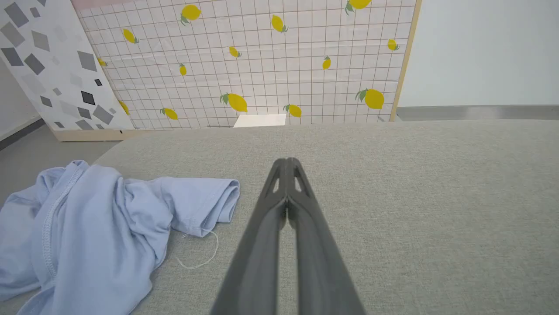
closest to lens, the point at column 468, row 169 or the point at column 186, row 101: The point at column 468, row 169.
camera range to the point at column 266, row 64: 85.0 centimeters.
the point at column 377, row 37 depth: 76.1 centimeters.
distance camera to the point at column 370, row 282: 19.3 centimeters.
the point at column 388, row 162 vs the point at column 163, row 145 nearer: The point at column 388, row 162.
